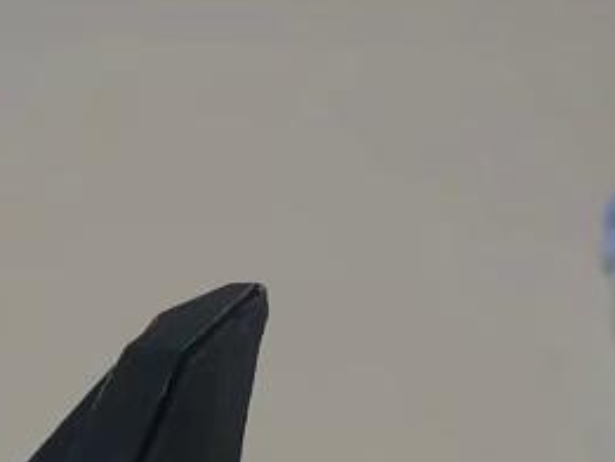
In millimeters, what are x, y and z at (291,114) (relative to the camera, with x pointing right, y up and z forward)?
(-5, 43, 352)

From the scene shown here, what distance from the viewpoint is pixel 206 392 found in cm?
10.4

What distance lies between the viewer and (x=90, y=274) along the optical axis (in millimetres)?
268

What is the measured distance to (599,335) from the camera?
0.738 feet

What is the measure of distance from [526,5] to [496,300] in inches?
9.54

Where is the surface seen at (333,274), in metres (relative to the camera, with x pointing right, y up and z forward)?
(0.008, -0.012, 0.258)

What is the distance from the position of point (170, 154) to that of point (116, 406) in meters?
0.242

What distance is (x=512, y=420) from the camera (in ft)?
0.668

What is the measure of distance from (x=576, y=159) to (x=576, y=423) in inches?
5.04

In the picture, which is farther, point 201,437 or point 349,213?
point 349,213

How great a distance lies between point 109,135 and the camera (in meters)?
0.346

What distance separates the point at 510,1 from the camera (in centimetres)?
44.9

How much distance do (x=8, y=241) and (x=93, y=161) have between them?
0.052 m

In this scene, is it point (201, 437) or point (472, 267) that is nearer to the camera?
point (201, 437)

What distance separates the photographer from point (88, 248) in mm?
281

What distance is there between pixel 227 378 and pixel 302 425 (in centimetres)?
10.2

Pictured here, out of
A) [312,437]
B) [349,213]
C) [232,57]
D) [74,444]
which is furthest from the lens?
[232,57]

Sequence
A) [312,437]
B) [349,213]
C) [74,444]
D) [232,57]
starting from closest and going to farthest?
[74,444], [312,437], [349,213], [232,57]

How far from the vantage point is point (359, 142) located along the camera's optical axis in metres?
0.328

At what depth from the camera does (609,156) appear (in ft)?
1.002

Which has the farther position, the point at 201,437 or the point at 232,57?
the point at 232,57

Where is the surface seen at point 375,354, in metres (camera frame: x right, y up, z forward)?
(0.017, -0.030, 0.228)

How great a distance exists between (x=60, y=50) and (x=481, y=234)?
0.236 meters
